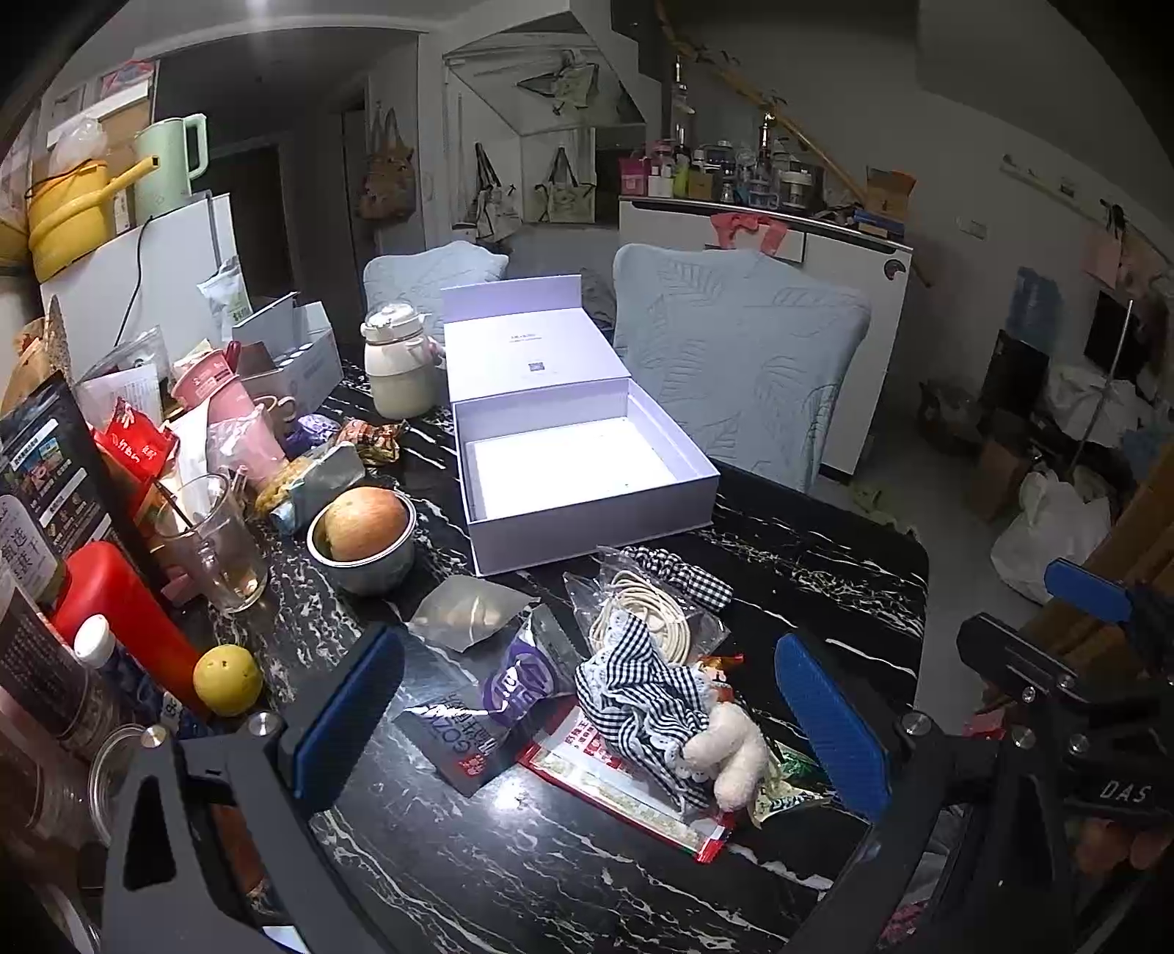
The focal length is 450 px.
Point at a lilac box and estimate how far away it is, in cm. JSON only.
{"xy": [572, 461], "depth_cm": 49.6}
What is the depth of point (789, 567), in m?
0.37
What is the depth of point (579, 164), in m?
2.17
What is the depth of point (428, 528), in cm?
41.8
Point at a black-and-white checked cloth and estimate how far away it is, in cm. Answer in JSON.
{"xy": [695, 581], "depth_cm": 33.4}
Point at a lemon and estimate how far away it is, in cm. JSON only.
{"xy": [226, 677], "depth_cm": 22.3}
